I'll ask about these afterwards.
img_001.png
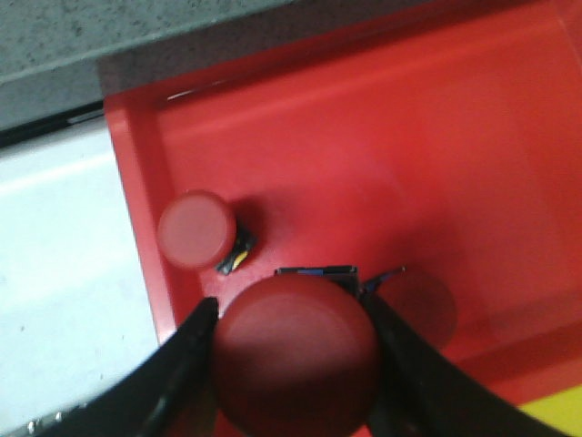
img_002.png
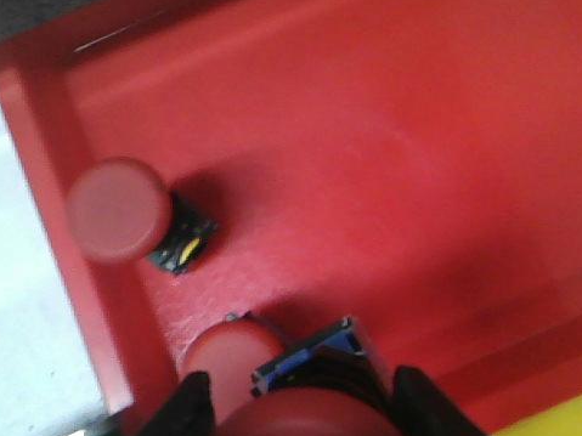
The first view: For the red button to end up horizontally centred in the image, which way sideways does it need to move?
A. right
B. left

A. right

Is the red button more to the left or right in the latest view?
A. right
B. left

B. left

